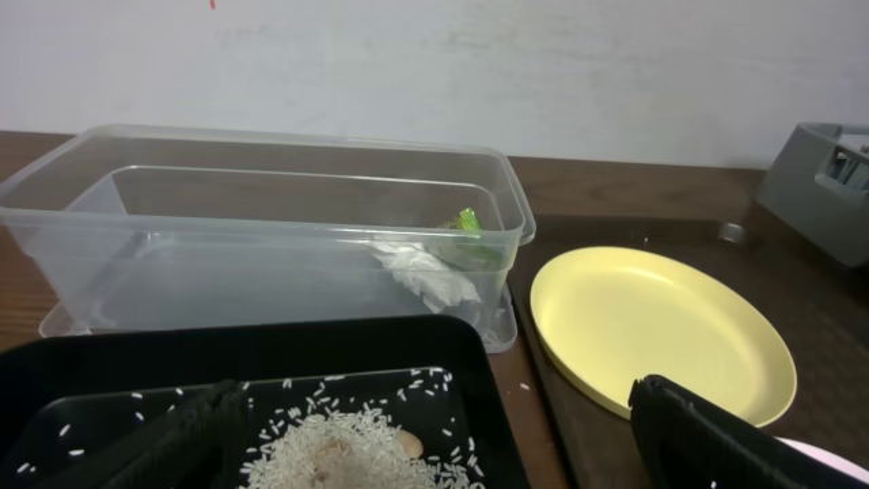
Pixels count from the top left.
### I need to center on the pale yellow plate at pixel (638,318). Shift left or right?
right

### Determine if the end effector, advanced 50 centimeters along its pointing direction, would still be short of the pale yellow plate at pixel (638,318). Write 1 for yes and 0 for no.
0

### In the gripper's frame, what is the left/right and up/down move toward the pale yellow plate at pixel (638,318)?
right 16.1 centimeters; down 13.5 centimeters

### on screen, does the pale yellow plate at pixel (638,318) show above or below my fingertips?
above

